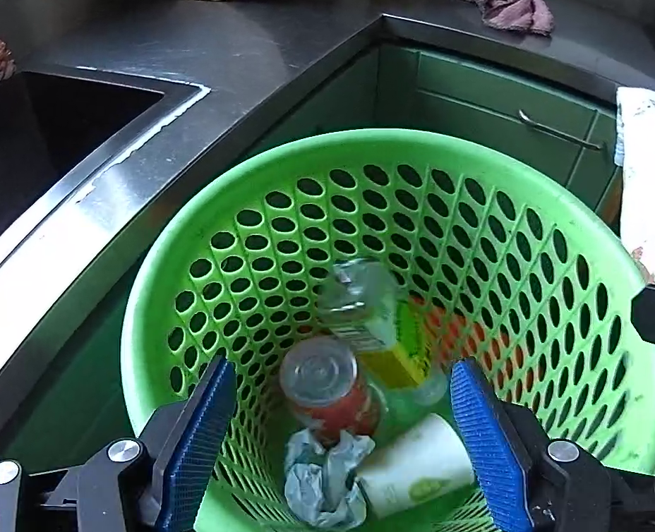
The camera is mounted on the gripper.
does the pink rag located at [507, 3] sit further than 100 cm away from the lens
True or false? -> false
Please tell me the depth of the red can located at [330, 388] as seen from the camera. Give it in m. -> about 0.30 m
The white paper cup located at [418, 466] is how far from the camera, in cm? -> about 30 cm
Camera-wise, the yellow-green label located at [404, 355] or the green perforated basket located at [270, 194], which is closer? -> the green perforated basket
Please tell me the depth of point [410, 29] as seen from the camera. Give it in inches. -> about 20 in
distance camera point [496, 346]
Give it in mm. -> about 323 mm
